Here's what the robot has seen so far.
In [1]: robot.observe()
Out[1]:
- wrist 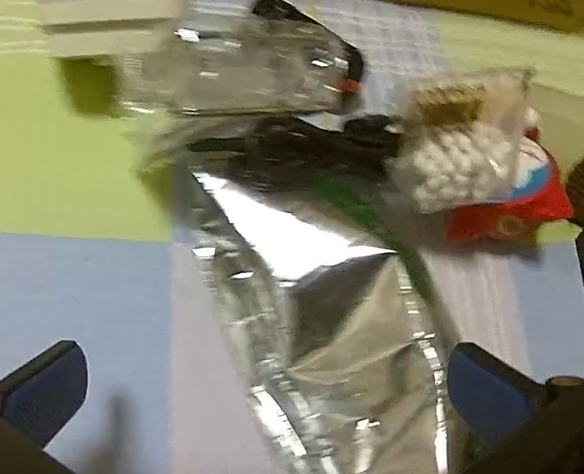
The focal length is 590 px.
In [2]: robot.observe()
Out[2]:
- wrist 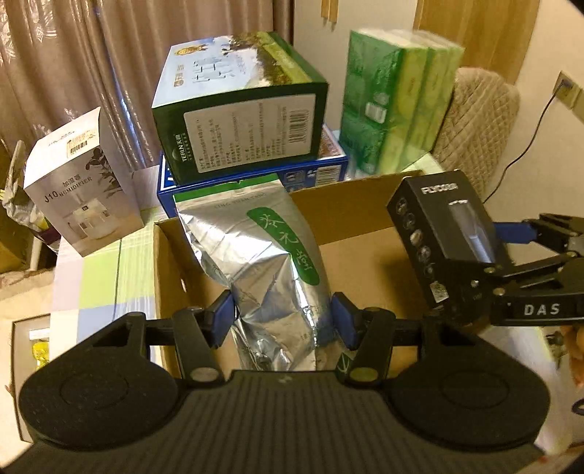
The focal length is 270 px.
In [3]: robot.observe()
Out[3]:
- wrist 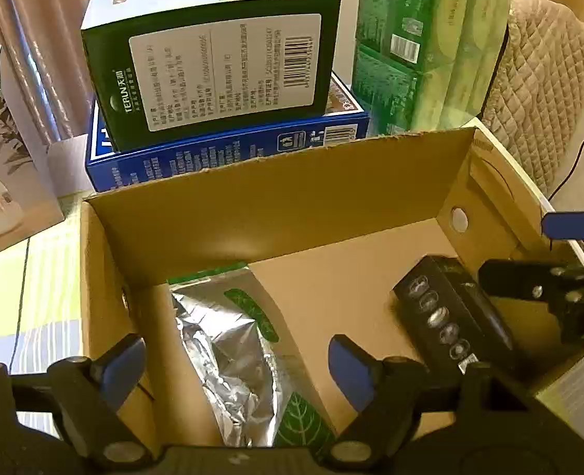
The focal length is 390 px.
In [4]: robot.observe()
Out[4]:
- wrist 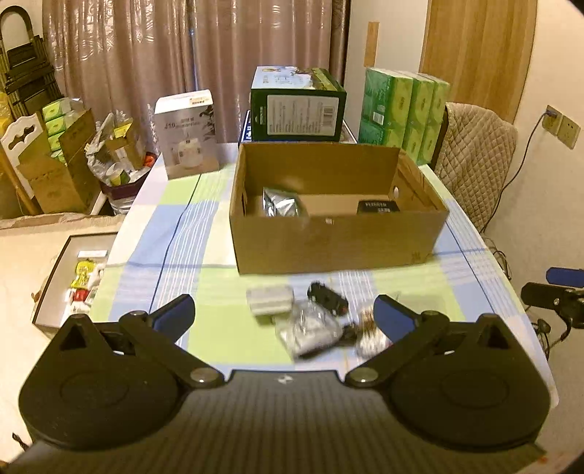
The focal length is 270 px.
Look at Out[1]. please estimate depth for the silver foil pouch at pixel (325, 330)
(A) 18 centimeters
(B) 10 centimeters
A
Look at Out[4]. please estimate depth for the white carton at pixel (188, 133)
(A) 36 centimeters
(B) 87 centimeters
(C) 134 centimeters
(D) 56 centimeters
D
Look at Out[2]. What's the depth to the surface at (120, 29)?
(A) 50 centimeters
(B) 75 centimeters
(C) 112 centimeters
B
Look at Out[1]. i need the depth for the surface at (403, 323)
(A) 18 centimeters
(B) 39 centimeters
A
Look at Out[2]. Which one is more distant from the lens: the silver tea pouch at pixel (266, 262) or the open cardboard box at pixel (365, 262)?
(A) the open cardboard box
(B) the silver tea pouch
A
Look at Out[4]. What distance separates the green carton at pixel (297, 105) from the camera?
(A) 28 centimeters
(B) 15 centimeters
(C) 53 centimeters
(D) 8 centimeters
C
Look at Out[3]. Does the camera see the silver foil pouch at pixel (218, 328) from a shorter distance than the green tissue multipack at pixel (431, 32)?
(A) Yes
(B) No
A
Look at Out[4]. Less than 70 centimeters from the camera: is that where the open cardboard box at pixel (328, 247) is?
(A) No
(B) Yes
B
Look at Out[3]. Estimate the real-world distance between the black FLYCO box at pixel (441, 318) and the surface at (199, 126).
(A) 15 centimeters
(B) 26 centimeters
B
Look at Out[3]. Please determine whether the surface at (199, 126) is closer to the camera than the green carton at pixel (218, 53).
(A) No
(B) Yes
A
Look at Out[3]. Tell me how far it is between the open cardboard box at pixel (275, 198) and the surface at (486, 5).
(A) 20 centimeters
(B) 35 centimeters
B
